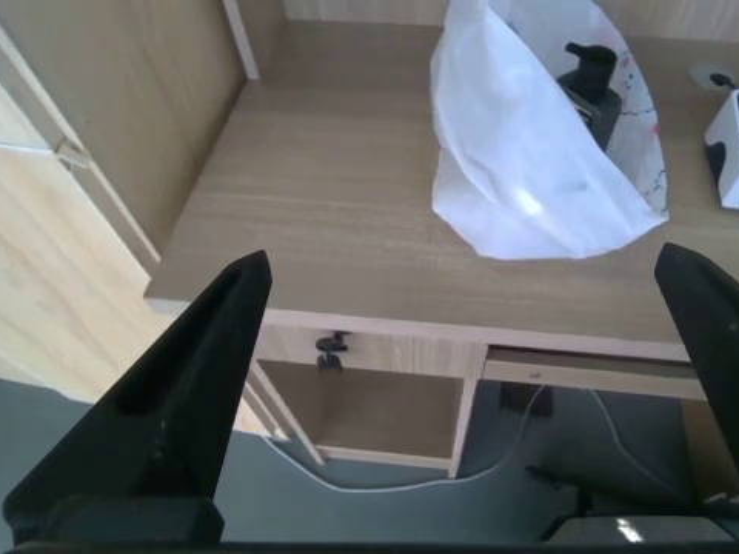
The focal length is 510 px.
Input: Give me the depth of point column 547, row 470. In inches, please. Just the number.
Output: 39.2
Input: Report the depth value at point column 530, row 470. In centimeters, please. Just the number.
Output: 99.8
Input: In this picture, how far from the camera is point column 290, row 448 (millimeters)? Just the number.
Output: 1074
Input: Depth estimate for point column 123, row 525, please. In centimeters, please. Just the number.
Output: 6.7
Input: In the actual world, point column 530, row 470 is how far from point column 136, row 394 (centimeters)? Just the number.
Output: 104.6
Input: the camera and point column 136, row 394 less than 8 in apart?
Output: Yes
